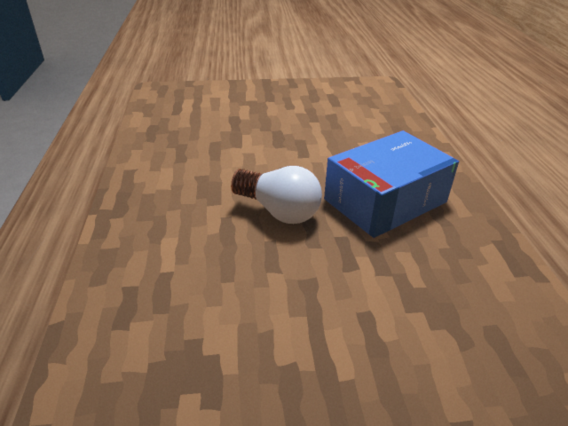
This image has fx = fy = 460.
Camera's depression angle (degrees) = 38 degrees
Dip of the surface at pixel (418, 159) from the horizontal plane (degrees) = 0 degrees
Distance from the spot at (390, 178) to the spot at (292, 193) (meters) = 0.09 m
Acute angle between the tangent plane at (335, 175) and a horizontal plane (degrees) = 90 degrees
